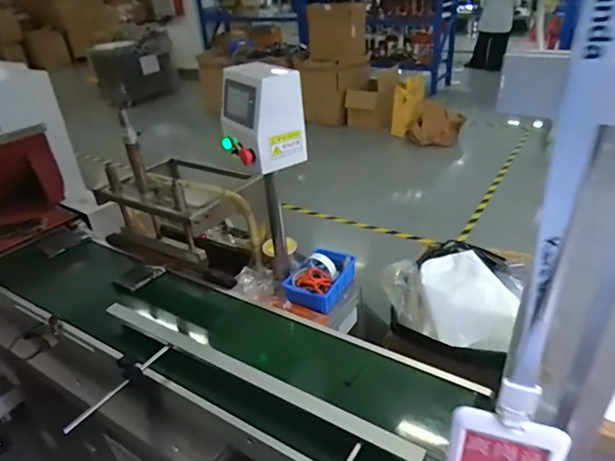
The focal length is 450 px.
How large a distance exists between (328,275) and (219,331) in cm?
30.9

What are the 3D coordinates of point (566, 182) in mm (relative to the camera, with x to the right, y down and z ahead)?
(113, -21, 192)

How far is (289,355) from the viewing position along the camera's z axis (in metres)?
1.22

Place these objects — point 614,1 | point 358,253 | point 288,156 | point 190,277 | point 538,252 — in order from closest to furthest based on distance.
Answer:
1. point 614,1
2. point 538,252
3. point 288,156
4. point 190,277
5. point 358,253

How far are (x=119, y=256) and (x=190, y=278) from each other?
0.27 meters

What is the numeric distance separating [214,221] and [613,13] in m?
1.00

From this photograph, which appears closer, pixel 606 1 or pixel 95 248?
pixel 606 1

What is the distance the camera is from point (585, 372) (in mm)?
247

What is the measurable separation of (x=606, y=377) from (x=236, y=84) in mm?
943

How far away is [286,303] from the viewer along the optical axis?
3.768 feet

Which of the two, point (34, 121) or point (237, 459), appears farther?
point (34, 121)

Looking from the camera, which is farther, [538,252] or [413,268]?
[413,268]

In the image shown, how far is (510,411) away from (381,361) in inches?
29.29

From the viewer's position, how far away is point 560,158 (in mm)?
186

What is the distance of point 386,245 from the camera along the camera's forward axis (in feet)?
8.57

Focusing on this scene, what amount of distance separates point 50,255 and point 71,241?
2.79 inches

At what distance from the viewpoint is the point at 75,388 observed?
102.7 cm

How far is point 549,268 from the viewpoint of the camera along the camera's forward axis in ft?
0.72

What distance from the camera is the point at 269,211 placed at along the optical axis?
1.19m

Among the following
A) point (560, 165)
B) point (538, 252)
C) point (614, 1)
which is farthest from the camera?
point (538, 252)

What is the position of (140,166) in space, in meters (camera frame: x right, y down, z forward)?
(-0.409, -0.157, 1.127)

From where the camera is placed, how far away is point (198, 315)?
1146 millimetres

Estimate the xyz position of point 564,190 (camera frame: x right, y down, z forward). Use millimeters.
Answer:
(114, -18, 194)
